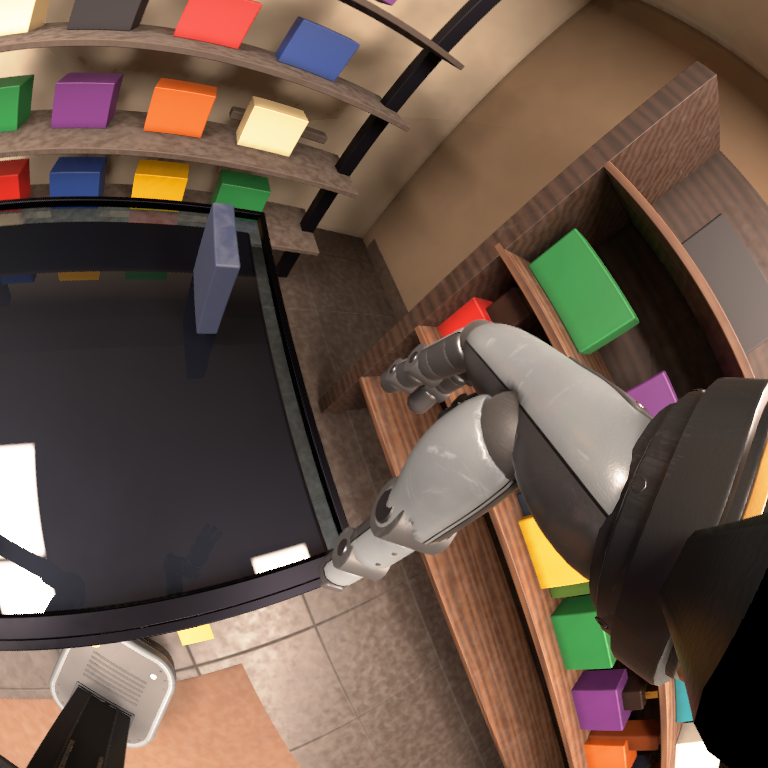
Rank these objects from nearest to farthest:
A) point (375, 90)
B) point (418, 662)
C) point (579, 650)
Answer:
point (579, 650)
point (418, 662)
point (375, 90)

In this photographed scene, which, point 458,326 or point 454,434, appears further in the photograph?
point 458,326

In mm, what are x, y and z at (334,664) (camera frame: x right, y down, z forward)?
(-239, 1352, 1235)

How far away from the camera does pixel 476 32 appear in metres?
1.30

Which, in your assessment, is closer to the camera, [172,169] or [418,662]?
[172,169]

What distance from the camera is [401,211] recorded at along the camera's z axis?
2.61m

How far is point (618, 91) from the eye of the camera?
44.18 inches

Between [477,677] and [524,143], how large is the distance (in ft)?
9.92

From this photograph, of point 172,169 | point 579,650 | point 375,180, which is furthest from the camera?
point 375,180

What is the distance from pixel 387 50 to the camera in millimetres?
1372

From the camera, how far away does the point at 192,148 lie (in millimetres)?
1029

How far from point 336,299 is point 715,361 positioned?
229.1 centimetres

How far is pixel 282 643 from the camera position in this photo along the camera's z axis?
3.854 ft

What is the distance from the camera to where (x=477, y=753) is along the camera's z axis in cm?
121.7

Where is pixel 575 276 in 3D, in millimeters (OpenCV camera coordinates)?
(599, -336, 912)

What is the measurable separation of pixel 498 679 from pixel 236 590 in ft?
5.06

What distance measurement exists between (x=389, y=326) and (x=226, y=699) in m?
2.60

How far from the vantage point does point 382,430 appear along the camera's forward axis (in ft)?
4.96

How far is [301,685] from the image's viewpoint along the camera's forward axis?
3.600 ft

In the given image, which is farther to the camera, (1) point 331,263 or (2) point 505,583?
(1) point 331,263

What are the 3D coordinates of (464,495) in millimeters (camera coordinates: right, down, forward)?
(22, 30, 86)

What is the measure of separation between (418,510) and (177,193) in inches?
73.49

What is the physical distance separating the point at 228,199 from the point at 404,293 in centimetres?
155.2
